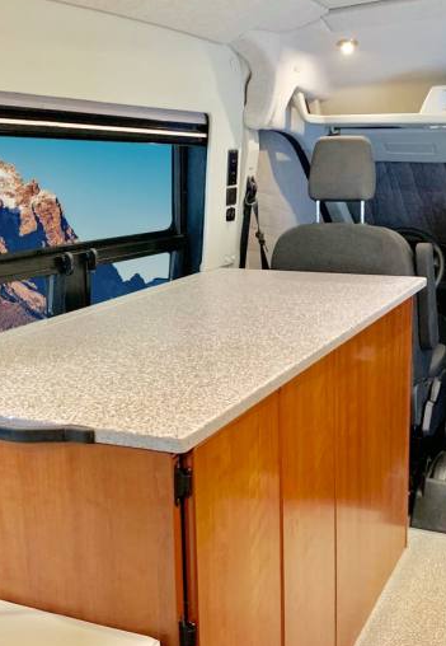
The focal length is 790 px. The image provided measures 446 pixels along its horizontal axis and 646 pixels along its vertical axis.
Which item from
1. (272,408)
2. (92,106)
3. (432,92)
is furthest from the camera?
(432,92)

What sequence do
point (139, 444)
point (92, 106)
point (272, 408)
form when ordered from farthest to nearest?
point (92, 106)
point (272, 408)
point (139, 444)

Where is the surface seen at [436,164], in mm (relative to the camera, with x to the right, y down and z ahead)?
(1154, -855, 4191)

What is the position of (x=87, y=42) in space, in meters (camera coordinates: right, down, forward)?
(-0.40, -0.83, 2.34)

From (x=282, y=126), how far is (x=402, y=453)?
173cm

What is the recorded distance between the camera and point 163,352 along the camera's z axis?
5.89 feet

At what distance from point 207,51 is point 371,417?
5.30 ft

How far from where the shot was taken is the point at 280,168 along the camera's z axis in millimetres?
4076

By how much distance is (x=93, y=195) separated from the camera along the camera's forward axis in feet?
10.3

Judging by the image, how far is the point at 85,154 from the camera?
3153mm

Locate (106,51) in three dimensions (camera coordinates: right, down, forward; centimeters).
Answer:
(-36, -84, 244)

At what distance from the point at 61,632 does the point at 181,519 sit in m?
0.28

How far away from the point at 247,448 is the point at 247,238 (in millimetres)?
2366

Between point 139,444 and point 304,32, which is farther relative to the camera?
point 304,32

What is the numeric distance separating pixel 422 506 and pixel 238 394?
1.96 meters

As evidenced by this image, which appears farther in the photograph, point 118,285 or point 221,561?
point 118,285

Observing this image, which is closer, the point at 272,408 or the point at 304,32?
the point at 272,408

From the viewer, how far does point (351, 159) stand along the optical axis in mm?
3130

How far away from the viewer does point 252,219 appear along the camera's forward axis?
3.93 m

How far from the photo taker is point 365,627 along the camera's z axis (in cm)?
243

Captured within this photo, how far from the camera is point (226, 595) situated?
56.9 inches

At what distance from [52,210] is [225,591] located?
73.5 inches

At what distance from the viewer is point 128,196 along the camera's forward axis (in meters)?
3.33
